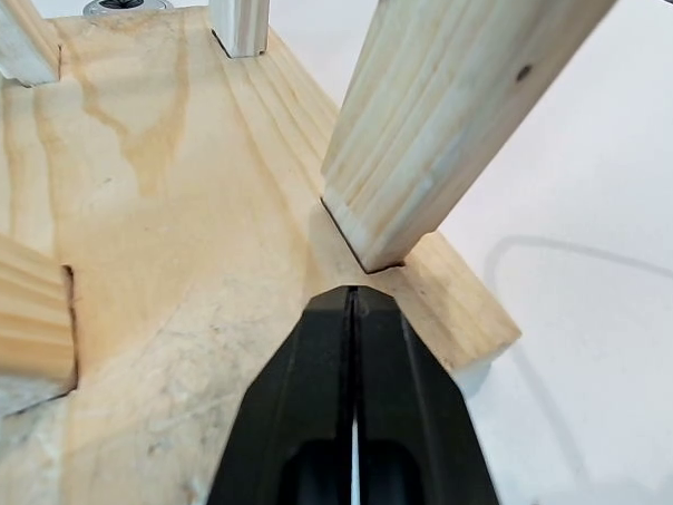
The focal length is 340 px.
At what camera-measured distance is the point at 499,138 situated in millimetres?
86

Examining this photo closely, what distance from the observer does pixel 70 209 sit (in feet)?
0.415

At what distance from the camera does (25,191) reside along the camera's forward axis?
0.130m

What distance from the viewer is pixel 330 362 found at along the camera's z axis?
0.210 feet

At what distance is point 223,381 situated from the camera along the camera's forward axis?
3.59 inches

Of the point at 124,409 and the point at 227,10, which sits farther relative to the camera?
the point at 227,10

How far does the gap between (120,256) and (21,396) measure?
4.7 centimetres

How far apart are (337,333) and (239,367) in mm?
39

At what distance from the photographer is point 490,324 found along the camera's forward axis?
107 mm

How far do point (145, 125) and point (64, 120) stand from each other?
35 millimetres

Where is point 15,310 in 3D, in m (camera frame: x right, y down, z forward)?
(-0.075, 0.014, 0.081)

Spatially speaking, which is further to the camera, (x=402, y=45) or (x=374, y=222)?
(x=374, y=222)

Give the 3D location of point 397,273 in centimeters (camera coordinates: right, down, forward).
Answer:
(2.1, 0.8, 11.7)

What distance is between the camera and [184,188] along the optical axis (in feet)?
0.450

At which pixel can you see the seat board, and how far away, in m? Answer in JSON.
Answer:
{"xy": [154, 229], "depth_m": 0.123}

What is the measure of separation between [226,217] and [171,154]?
1.81 inches

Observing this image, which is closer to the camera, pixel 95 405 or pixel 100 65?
pixel 95 405

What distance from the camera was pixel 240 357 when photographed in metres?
0.096
